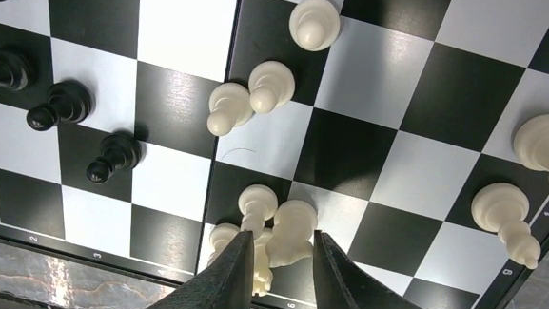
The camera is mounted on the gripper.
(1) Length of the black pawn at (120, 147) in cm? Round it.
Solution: 2 cm
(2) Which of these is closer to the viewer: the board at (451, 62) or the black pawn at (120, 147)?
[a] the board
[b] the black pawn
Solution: [a] the board
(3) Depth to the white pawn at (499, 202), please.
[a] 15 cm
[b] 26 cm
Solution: [a] 15 cm
